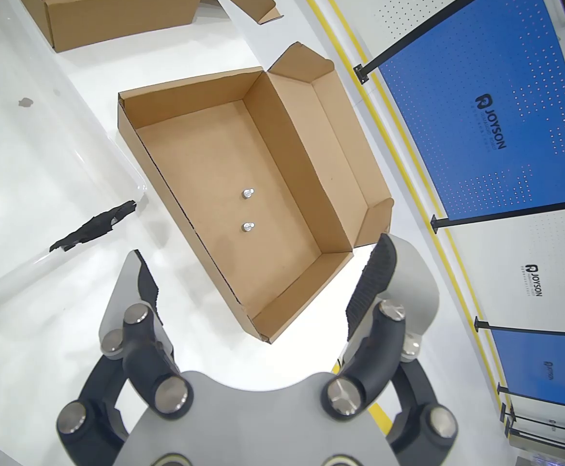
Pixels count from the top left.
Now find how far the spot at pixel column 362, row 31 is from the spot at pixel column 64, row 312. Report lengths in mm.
2116 mm
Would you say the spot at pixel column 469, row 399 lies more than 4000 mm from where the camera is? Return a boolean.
False
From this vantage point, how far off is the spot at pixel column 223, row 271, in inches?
13 in
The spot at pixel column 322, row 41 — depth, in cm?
164 cm
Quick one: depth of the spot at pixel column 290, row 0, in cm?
150 cm
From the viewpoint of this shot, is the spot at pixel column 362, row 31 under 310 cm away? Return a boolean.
True
